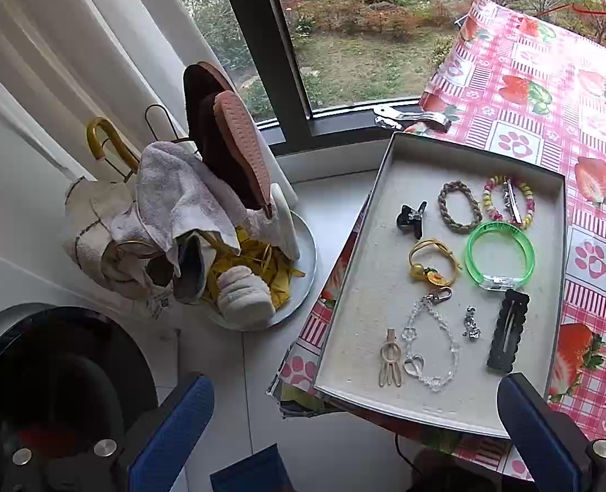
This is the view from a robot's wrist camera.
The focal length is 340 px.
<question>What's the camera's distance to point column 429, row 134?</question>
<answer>41.4 centimeters</answer>
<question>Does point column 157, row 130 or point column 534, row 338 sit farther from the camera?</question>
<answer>point column 157, row 130</answer>
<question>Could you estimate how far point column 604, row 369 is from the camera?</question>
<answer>24.0 centimeters</answer>
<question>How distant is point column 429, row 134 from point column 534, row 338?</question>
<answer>28.5 centimeters</answer>
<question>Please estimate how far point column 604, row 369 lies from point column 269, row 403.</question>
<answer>80.0 centimeters</answer>
